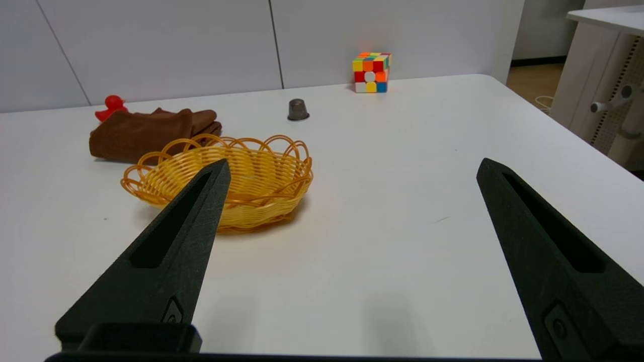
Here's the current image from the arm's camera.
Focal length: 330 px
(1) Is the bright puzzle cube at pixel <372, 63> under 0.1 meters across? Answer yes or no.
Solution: Yes.
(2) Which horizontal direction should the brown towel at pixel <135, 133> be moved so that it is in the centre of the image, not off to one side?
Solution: Right.
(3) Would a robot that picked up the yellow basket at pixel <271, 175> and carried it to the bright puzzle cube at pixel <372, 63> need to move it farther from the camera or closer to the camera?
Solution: Farther.
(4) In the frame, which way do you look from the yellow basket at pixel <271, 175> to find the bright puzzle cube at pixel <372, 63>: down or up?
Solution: Up.
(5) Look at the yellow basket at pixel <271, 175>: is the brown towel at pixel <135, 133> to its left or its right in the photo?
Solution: Left.
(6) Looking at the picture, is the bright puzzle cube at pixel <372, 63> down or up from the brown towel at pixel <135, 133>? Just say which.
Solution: Up.
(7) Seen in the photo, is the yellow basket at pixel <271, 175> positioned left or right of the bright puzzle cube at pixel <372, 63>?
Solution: Left.
